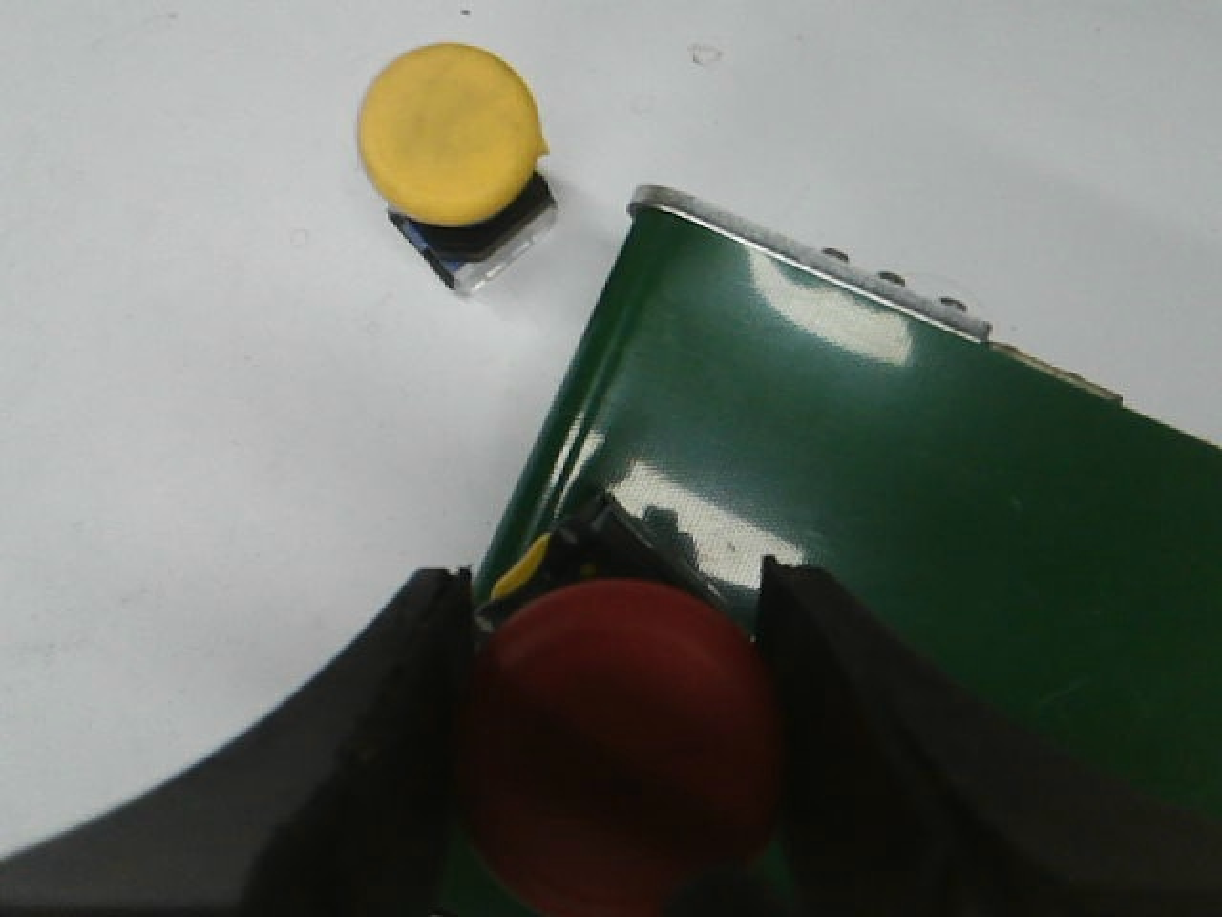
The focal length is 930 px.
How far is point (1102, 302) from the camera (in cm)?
27.5
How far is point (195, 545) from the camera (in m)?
0.261
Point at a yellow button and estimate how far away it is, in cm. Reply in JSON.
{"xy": [447, 132], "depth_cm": 19.4}
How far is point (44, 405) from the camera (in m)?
0.261
